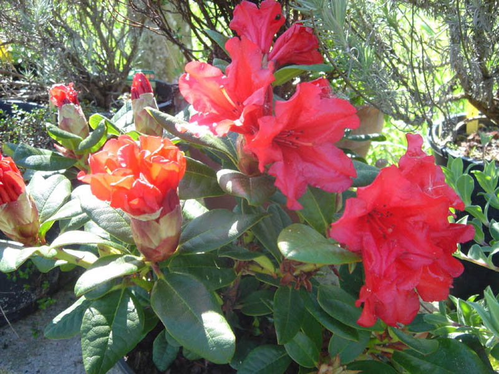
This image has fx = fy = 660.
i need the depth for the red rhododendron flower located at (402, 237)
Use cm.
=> approx. 51.3 centimetres
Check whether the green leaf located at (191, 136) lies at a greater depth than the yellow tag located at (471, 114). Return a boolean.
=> false
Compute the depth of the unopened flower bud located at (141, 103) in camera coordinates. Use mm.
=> approx. 679 millimetres
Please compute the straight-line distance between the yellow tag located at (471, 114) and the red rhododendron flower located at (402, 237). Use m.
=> approx. 0.741 metres
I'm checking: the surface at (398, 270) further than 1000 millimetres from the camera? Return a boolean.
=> false
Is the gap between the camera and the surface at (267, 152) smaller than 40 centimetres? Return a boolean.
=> false
